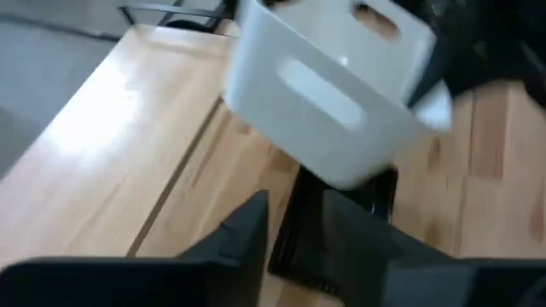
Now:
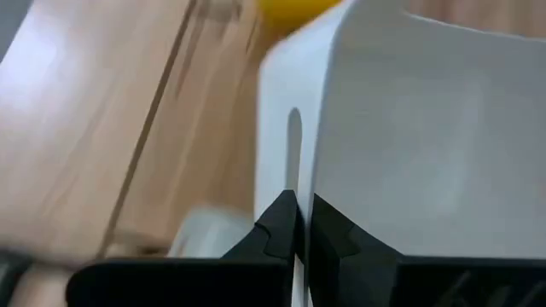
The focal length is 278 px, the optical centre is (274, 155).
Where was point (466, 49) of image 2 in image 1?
hidden
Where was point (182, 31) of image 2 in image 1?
[212, 121]
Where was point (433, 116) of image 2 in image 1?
out of view
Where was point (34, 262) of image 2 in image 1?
out of view
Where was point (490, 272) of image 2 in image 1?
on the gripper
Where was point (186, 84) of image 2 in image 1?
[205, 175]
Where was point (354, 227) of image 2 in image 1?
on the gripper
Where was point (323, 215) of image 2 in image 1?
on the gripper
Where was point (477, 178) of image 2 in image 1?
out of view
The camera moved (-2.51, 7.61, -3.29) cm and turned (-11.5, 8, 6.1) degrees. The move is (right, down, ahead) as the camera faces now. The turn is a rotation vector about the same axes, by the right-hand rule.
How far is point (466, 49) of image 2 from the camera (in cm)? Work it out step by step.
In image 1: hidden, so can't triangulate
Depth by eye ≈ 16.6 cm
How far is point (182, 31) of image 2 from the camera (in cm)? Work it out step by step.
In image 1: (212, 121)
Lens distortion: small
With the camera's turn undone = (212, 121) rotated by (11.5, -8, -6.1) degrees = (159, 69)
Parallax in y = 69 - 31 = 38 px
Pixels from centre = 69 - 155 = -86 px
Depth = (focal length · move down - pixels from centre · move ahead) / parallax = (278 · 7.61 - (-86) · (-3.29)) / 38 = (2115.58 - 282.94) / 38 = 1832.64 / 38 = 48.2 cm
